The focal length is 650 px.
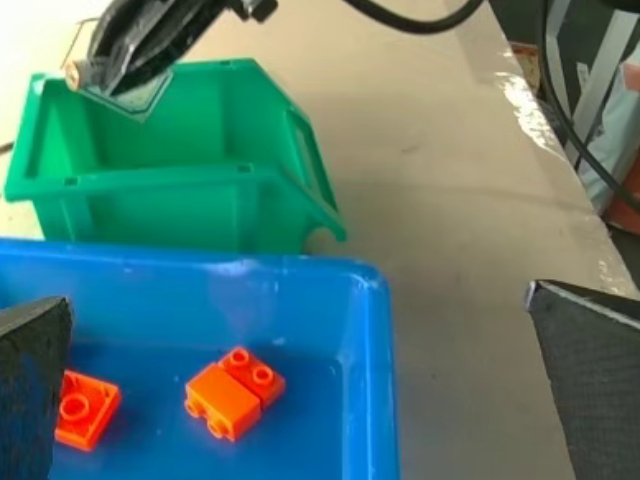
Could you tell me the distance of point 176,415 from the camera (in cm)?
28.1

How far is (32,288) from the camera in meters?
0.29

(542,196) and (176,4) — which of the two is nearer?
(176,4)

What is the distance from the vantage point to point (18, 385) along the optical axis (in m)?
0.07

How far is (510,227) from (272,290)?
18.0 centimetres

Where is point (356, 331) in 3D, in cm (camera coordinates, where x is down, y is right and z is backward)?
(3.9, 1.5, -28.1)

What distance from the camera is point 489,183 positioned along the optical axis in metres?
0.43

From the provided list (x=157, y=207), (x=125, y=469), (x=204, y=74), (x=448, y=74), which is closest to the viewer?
(x=125, y=469)

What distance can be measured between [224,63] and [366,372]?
0.21m

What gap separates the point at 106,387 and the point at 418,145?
27.4 cm

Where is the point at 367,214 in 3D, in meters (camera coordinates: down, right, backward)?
(-0.015, 0.028, -0.401)

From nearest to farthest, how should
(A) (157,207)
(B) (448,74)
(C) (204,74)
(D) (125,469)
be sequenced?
(D) (125,469) < (A) (157,207) < (C) (204,74) < (B) (448,74)

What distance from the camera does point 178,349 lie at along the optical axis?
305 millimetres

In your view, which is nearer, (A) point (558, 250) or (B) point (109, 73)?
(B) point (109, 73)

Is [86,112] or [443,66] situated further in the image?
[443,66]

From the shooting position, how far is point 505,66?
21.23 inches

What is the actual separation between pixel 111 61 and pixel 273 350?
0.532ft

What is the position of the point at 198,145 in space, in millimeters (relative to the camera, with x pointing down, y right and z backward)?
(-57, -74, -395)

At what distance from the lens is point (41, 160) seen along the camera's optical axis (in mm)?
323

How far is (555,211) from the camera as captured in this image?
0.41 m

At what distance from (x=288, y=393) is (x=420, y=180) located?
190mm

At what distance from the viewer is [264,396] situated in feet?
0.92

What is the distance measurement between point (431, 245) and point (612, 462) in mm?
306
